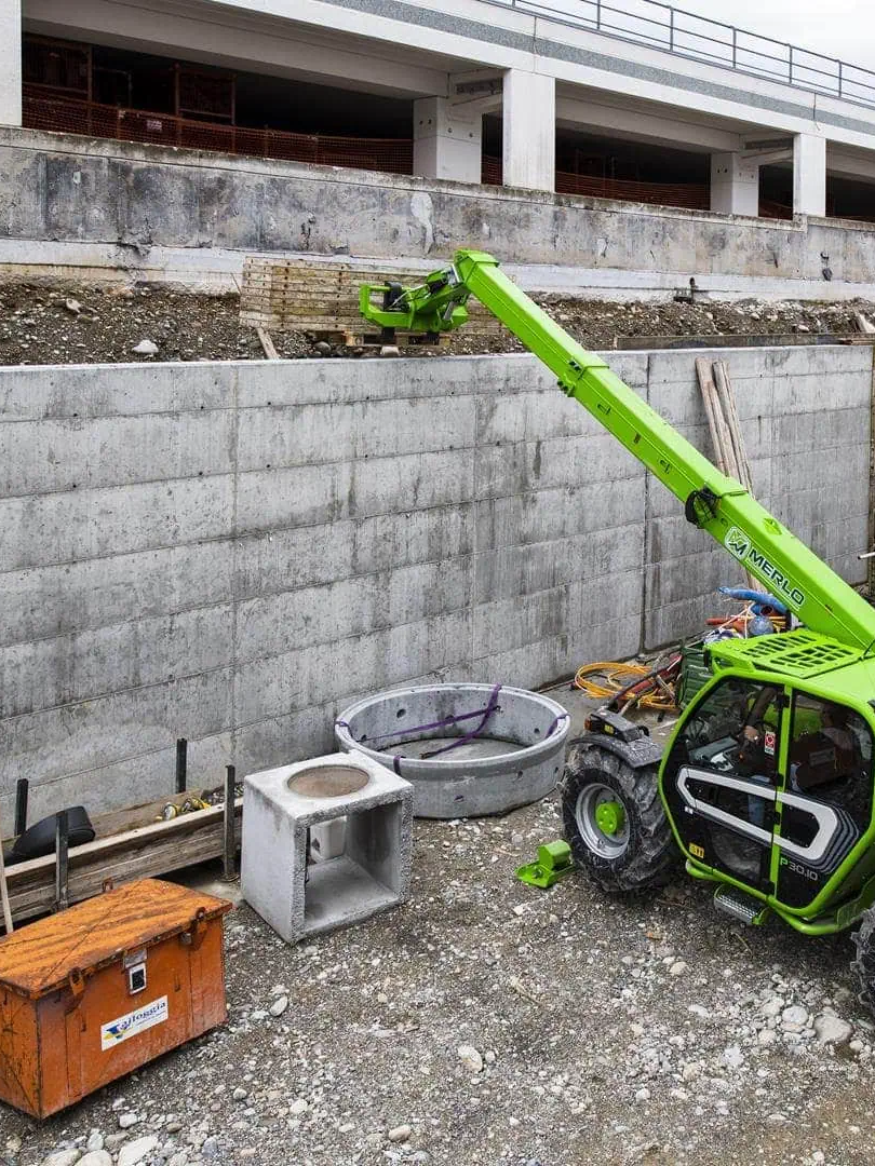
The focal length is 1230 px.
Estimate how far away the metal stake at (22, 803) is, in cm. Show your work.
Edges: (23, 777), (19, 836)
Actual size ≈ 36.0 cm
Apparent size = √((23 − 19)² + (836 − 777)²) = 59 px
Distance = focal length × actual size ÷ apparent size = 1230 × 36.0 ÷ 59 = 750.5 cm
